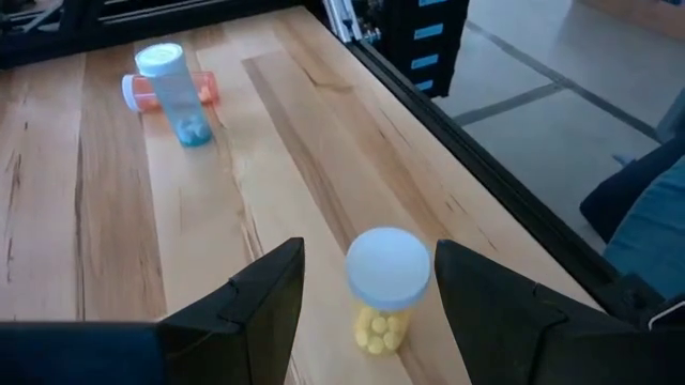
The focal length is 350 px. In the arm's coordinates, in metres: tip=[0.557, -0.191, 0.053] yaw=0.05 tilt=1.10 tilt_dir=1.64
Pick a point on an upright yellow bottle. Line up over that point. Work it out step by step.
Upright yellow bottle: pixel (385, 289)
Where the gripper would land: (376, 255)
Offset right in the image ~ 0.002 m
Offset up in the image ~ -0.011 m
Image right, in the arm's axes = (cos(yaw), sin(yaw)) = (cos(0.05), sin(0.05)) = (0.999, 0.050)
Image up, in the arm's axes = (-sin(yaw), cos(yaw)) = (-0.050, 0.999)
Move = offset right * image right + offset up * image up = 0.002 * (0.999, 0.050) + (-0.011) * (-0.050, 0.999) = (0.003, -0.011) m
Goal = tip + move = (0.557, -0.191) + (0.003, -0.011) = (0.560, -0.202) m
Distance to move = sqrt(0.003**2 + (-0.011)**2) = 0.011 m
Lined up already (within 0.02 m)? 0.011 < 0.02, so yes
